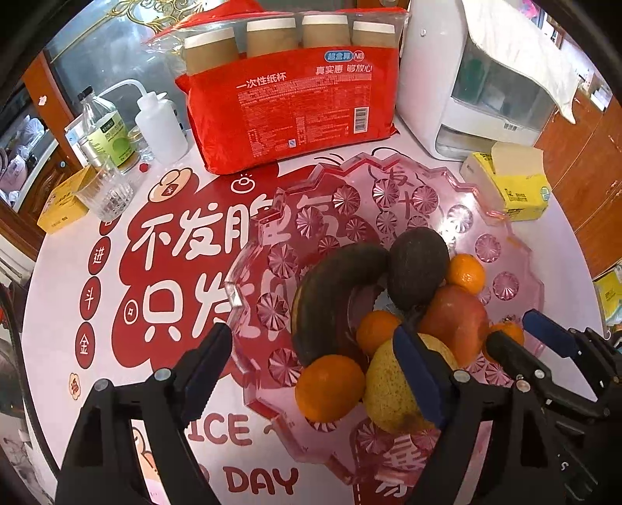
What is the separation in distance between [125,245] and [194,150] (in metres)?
0.186

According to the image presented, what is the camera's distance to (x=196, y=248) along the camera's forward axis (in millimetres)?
246

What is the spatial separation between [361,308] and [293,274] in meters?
0.068

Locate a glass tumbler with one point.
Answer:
[110,190]

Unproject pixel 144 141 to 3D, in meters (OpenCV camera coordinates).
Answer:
(-0.276, -0.204, 0.291)

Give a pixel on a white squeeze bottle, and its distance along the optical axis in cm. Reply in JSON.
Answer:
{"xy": [161, 124], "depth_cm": 26.0}

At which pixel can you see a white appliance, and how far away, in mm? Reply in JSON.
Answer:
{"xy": [462, 89], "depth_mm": 182}

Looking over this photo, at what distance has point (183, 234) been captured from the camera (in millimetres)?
254

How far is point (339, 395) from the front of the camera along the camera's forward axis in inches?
4.58

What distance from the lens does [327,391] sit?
0.116 meters

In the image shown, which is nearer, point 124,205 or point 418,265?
point 418,265

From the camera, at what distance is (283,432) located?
0.371ft

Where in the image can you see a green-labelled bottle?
(103, 132)

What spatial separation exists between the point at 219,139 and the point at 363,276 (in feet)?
0.712

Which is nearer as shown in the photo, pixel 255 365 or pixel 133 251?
pixel 255 365

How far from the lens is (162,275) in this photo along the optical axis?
232 mm

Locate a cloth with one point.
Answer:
[521, 51]

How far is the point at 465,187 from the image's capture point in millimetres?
194

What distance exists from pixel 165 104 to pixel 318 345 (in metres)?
0.369

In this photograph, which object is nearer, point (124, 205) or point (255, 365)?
point (255, 365)

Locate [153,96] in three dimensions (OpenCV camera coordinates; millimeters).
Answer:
(-223, -239, 224)

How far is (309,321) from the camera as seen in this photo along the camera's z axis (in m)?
0.159
